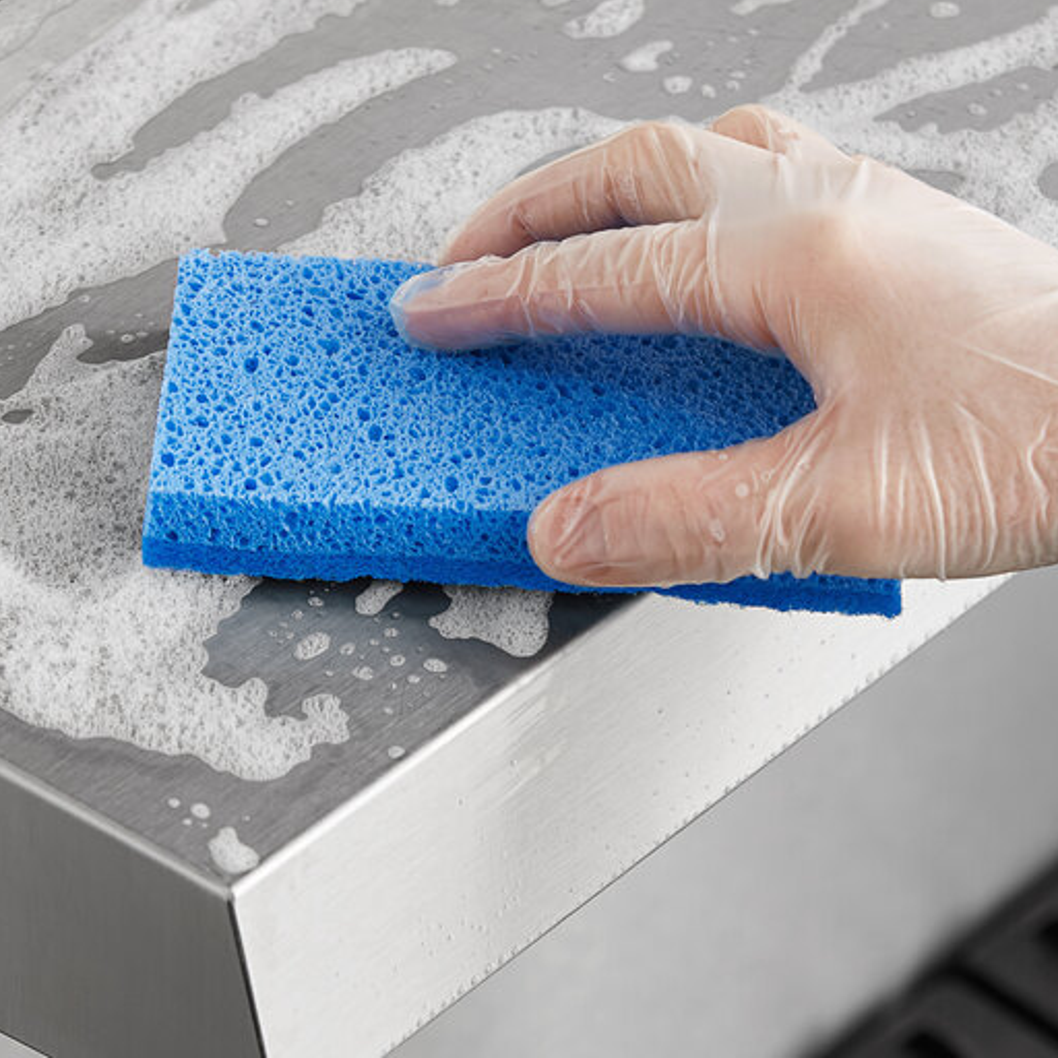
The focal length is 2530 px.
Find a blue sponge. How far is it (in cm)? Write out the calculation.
Pixel: (424, 432)
Edges: (164, 414), (895, 587)
Size in pixels = sqrt((895 - 164)**2 + (587 - 414)**2) = 751 px
True size ~ 14.5 cm
Distance = focal length * true size / size in pixels = 2530 * 14.5 / 751 = 48.8 cm
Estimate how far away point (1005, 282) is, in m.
0.490
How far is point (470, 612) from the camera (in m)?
0.481
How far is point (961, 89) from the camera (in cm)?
59.0
